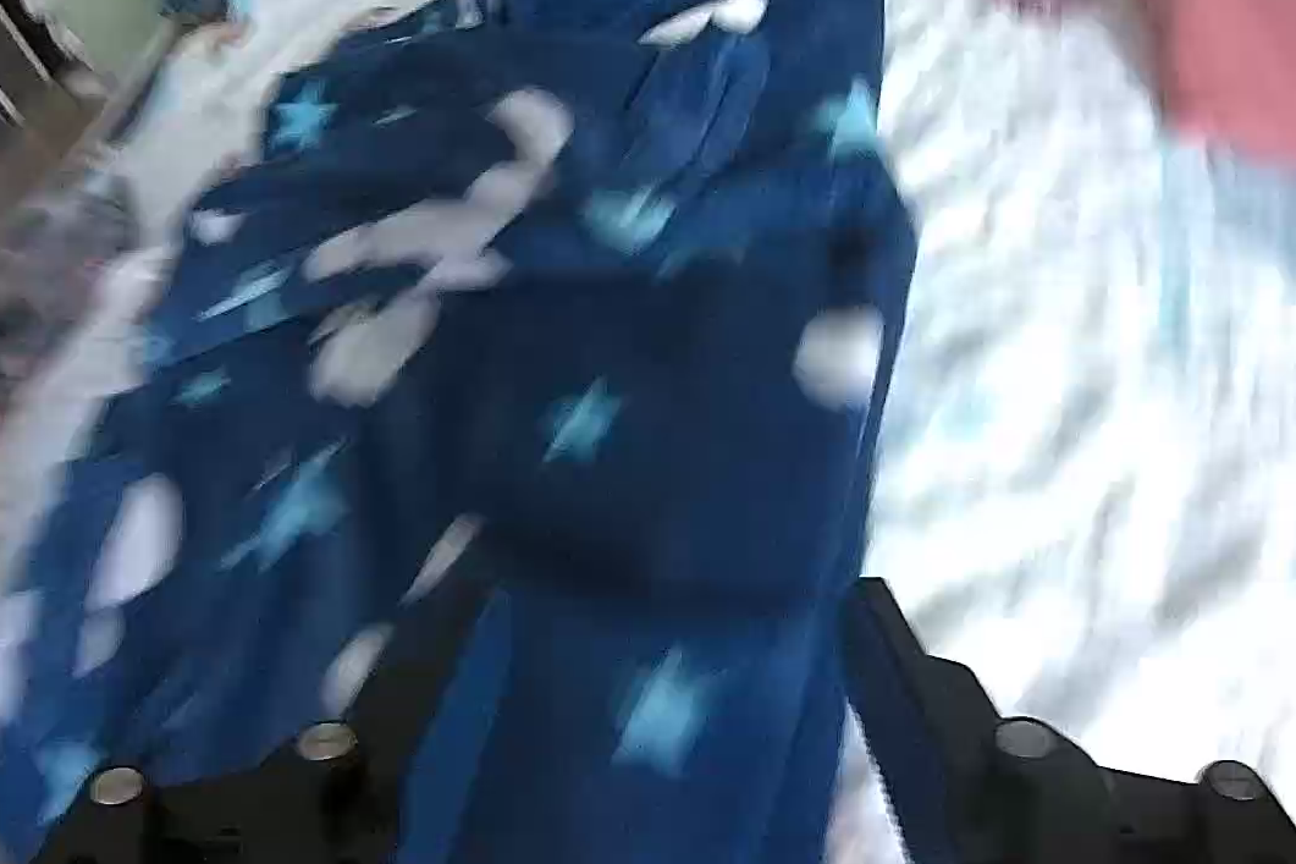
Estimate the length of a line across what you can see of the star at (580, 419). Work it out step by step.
Real span: about 3.2 cm
Endpoints: (559, 457), (604, 380)
Span in the image = sqrt((604 - 559)^2 + (457 - 380)^2) = 89 px
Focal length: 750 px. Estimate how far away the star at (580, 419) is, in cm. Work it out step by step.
Distance from the camera = focal length * real span / span in the image = 750 * 3.2 / 89 = 27.0 cm
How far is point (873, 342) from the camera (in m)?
0.252
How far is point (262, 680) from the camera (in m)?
0.236
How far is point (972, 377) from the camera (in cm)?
25.3
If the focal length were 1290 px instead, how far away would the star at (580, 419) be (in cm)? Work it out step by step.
Distance from the camera = focal length * real span / span in the image = 1290 * 3.2 / 89 = 46.4 cm
